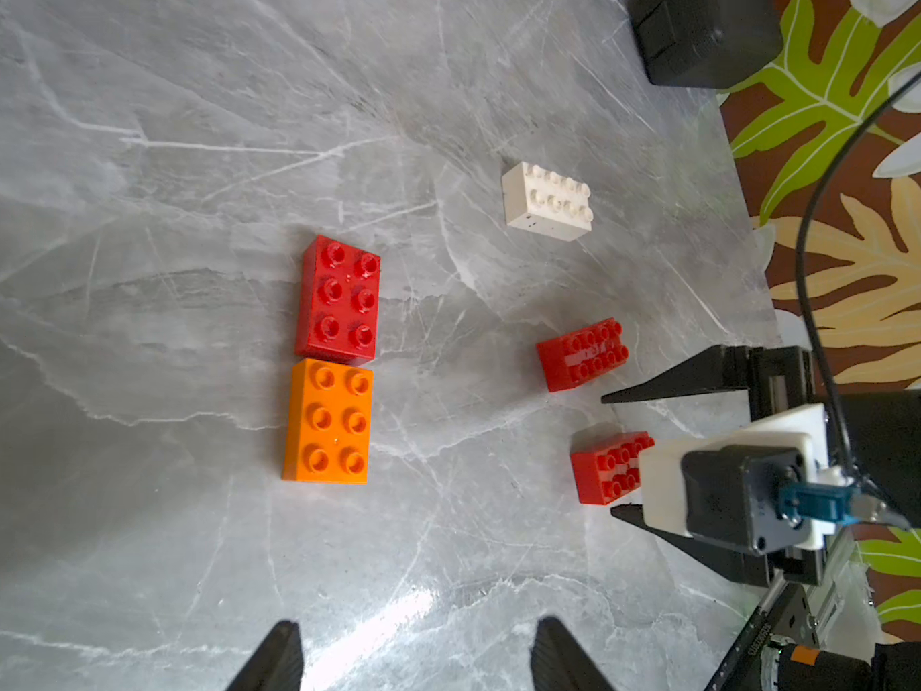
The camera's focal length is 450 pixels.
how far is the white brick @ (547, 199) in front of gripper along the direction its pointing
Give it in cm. 25 cm
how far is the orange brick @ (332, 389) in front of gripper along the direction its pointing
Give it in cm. 11 cm
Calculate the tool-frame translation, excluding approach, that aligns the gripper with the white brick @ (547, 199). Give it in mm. Right: 85 mm, up: 60 mm
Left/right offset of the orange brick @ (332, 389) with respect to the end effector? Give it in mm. Left: 35 mm
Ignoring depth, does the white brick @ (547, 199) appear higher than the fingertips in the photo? Yes
